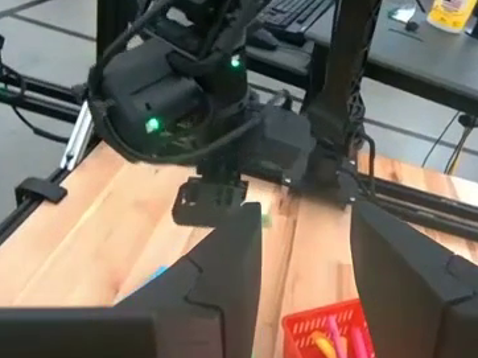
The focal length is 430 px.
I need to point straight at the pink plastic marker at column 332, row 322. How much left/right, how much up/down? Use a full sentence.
In the plane normal to the approach direction, the tool must move to align with the pink plastic marker at column 332, row 322 by 5.8 cm to the right and 28.0 cm down.
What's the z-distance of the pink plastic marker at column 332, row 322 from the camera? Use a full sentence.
The pink plastic marker at column 332, row 322 appears at a camera distance of 45.4 cm.
